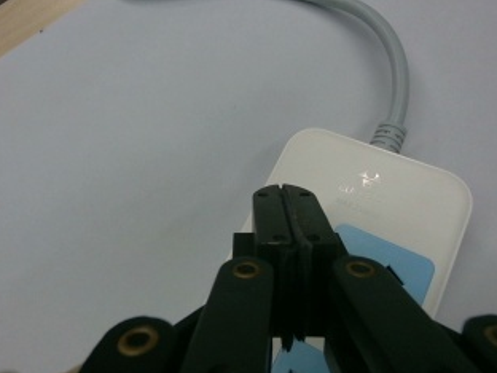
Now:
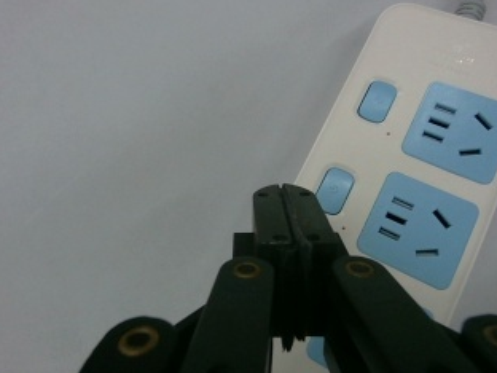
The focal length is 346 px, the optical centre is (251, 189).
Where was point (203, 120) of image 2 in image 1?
[118, 240]
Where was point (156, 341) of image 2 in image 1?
on the gripper
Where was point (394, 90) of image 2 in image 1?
hidden
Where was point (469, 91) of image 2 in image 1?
[378, 238]
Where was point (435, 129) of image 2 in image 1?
hidden
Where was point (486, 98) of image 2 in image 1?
[397, 246]
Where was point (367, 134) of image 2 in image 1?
hidden
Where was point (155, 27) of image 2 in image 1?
[83, 134]
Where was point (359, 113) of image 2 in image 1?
hidden
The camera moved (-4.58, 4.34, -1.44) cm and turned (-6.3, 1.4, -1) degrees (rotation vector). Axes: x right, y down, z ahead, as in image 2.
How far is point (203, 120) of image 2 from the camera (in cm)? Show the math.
Match in image 1: (118, 240)
Lens distortion: small
Without the rotation = (118, 240) rotated by (6.3, -1.4, 1) degrees = (109, 200)
Parallax in x = 109 - 203 = -94 px
Pixels from centre = 109 - 251 = -142 px
Depth = (focal length * move right - pixels from centre * move ahead) / parallax = (346 * (-4.58) - (-142) * (-1.44)) / (-94) = (-1584.68 - 204.48) / (-94) = -1789.16 / (-94) = 19.0 cm
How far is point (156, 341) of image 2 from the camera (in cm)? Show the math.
Match in image 1: it moves with the camera, so can't triangulate
Depth: about 5.6 cm
